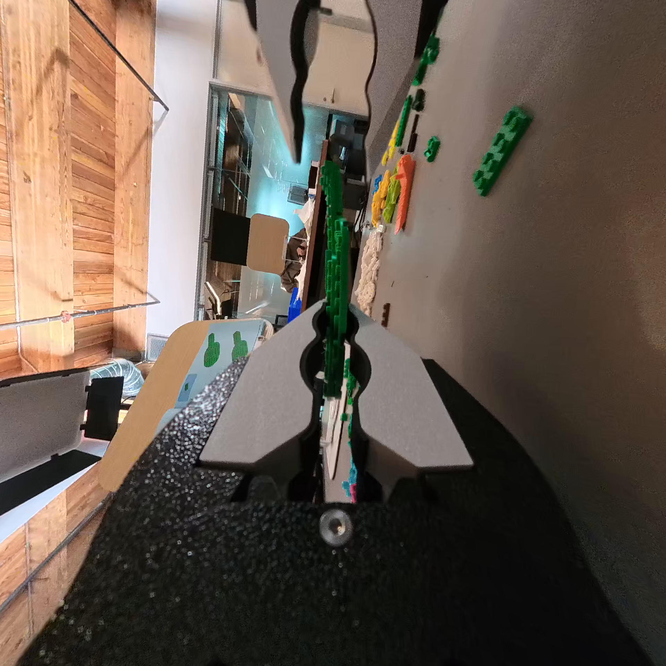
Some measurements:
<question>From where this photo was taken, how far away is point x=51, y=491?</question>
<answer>Somewhere near 185.9 centimeters.</answer>
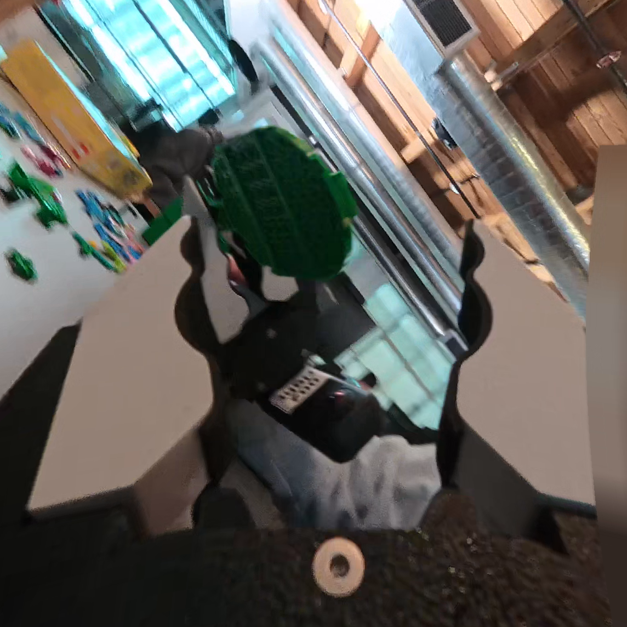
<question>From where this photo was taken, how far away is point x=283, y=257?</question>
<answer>Somewhere near 18.7 centimeters.</answer>
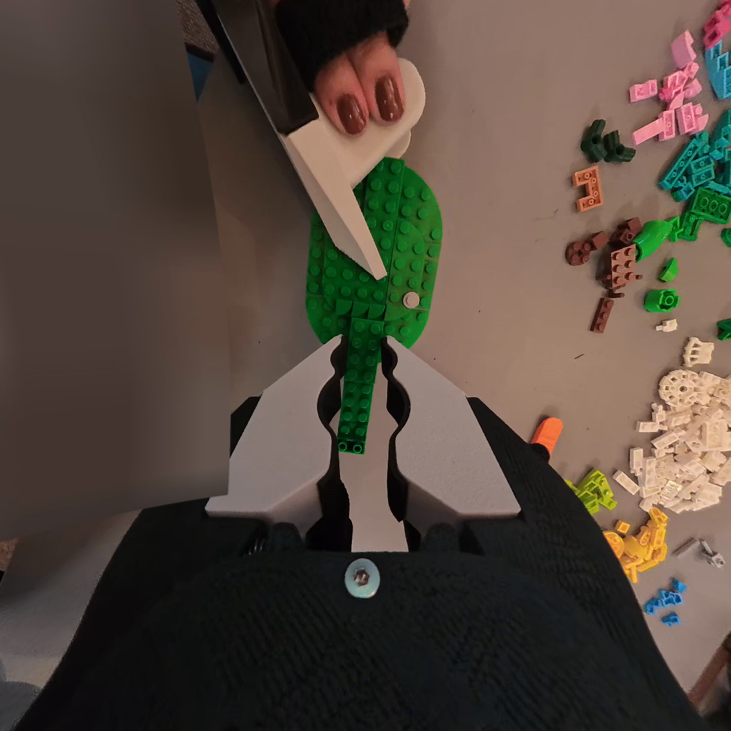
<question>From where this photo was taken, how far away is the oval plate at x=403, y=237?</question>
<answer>Somewhere near 14.5 centimeters.</answer>
